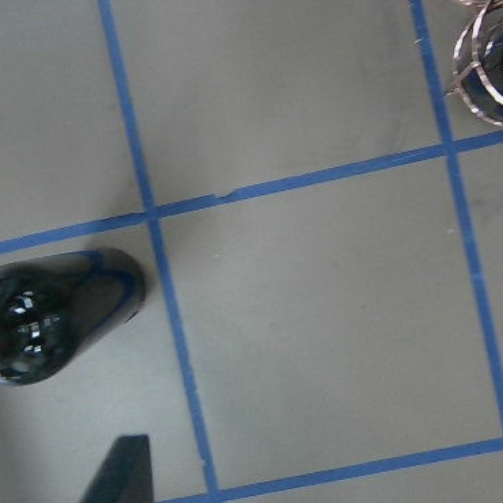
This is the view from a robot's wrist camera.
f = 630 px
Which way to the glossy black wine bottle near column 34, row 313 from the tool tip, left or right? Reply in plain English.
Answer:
The glossy black wine bottle near column 34, row 313 lies to the gripper's left.
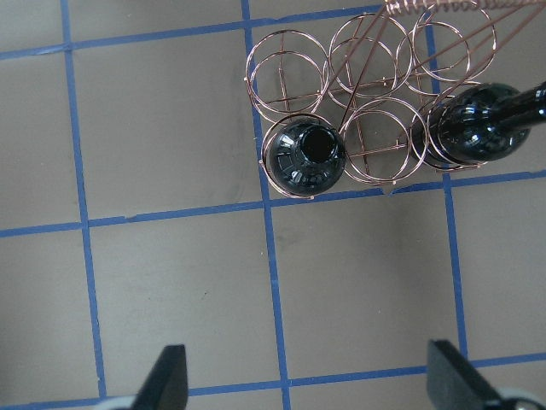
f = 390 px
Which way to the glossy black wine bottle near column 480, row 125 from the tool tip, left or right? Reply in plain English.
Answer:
The glossy black wine bottle near column 480, row 125 lies to the gripper's right.
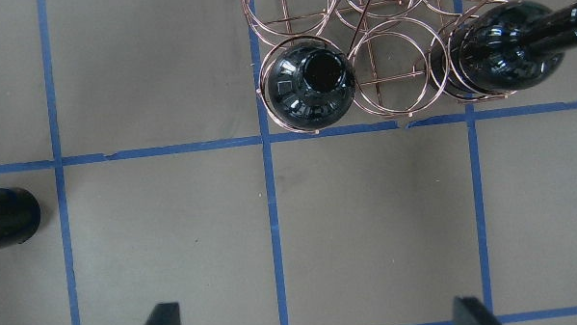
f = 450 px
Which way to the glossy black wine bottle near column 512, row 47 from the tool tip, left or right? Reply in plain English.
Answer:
The glossy black wine bottle near column 512, row 47 lies to the gripper's right.
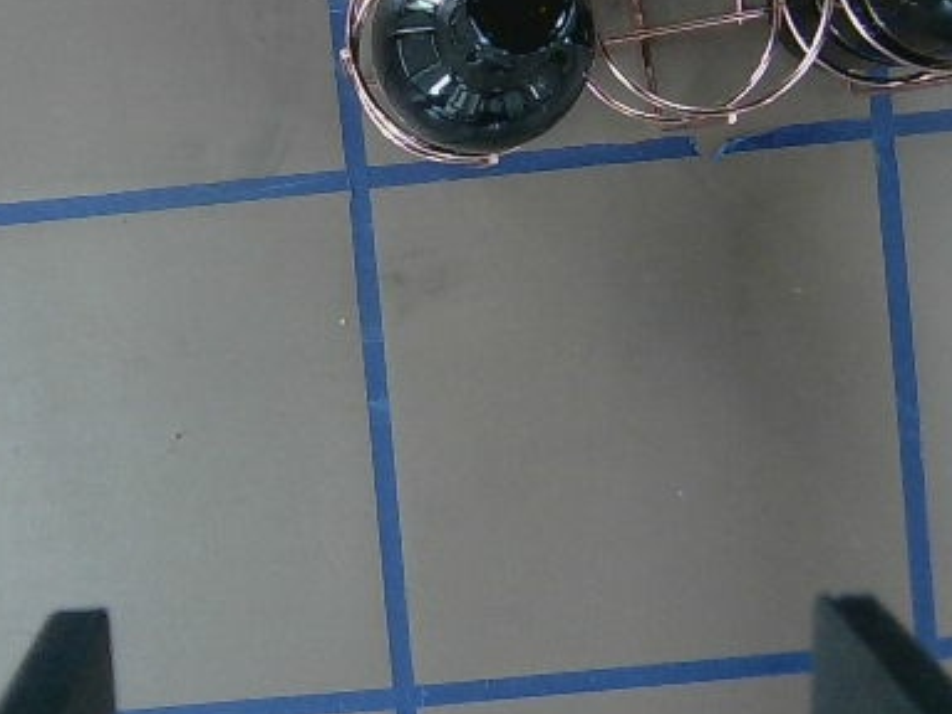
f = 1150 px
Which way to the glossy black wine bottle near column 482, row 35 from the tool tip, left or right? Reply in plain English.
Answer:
The glossy black wine bottle near column 482, row 35 lies to the gripper's right.
